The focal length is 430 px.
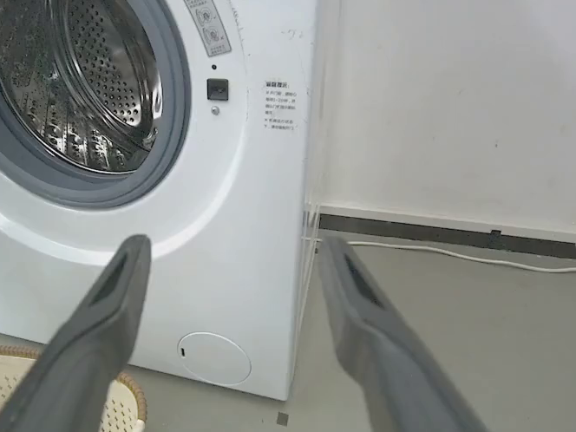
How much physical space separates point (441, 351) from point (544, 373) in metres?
0.16

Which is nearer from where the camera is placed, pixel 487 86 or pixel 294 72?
pixel 294 72

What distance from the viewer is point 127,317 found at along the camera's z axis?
84mm

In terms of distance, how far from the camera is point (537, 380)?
2.427 feet

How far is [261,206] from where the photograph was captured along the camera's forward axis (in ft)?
1.54

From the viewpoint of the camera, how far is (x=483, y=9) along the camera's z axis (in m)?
0.83

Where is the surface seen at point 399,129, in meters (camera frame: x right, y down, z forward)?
(0.233, -0.184, 0.954)

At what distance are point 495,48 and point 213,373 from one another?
771 millimetres

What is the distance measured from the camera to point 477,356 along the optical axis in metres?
0.78

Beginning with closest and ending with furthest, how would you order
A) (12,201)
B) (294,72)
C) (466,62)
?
(294,72)
(12,201)
(466,62)

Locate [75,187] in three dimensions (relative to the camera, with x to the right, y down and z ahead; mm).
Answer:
(-287, -39, 547)

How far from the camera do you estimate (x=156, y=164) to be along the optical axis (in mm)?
483

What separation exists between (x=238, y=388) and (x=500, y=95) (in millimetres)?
735

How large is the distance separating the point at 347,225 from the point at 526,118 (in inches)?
16.56

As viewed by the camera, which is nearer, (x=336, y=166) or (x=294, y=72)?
(x=294, y=72)

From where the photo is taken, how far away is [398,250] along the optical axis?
41.20 inches

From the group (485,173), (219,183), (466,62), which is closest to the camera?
(219,183)

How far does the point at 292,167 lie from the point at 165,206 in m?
0.17

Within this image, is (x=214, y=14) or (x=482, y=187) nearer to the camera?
(x=214, y=14)

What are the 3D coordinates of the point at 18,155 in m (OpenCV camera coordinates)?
(-0.370, -0.084, 0.542)

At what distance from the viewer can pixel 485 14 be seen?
0.83 m

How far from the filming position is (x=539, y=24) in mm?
825

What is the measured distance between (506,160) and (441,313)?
349 mm
